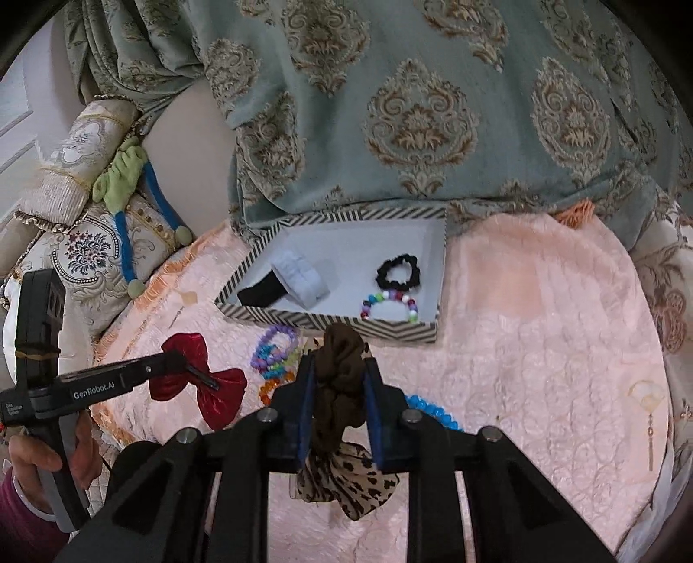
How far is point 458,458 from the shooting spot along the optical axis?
0.06 metres

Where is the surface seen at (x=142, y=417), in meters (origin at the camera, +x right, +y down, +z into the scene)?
(-0.299, 0.190, 0.298)

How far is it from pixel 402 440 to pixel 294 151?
569mm

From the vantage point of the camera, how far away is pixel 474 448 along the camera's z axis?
0.06 meters

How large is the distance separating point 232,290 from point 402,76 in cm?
49.1

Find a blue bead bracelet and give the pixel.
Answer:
(433, 409)

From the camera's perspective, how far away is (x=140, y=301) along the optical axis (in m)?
0.56

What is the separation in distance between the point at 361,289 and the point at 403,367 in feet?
0.44

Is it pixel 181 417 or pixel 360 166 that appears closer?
pixel 181 417

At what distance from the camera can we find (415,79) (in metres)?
0.34

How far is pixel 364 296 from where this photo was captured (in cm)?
34.7

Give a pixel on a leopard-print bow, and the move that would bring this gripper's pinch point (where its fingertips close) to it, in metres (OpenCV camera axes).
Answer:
(347, 485), offset (0.005, 0.054, -0.026)

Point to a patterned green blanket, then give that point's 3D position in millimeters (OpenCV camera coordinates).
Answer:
(412, 108), at (134, -325, 364)

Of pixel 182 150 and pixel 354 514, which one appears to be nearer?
pixel 354 514

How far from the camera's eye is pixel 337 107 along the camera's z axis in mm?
417

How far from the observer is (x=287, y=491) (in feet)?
0.61

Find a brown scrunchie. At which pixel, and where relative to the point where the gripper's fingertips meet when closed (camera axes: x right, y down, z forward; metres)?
(340,360), offset (0.002, -0.005, -0.004)

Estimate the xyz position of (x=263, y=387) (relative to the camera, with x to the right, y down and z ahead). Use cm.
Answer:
(-8.2, 10.5, 28.3)

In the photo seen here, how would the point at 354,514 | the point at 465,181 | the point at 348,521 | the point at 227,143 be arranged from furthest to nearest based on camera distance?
the point at 227,143 → the point at 465,181 → the point at 348,521 → the point at 354,514

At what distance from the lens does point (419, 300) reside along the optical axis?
1.019ft

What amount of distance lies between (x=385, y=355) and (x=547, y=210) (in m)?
0.35
